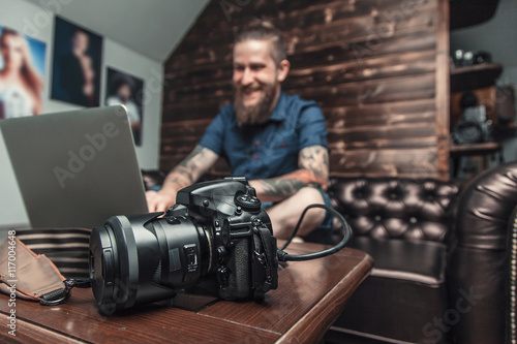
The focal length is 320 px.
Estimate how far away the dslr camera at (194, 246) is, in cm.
40.2
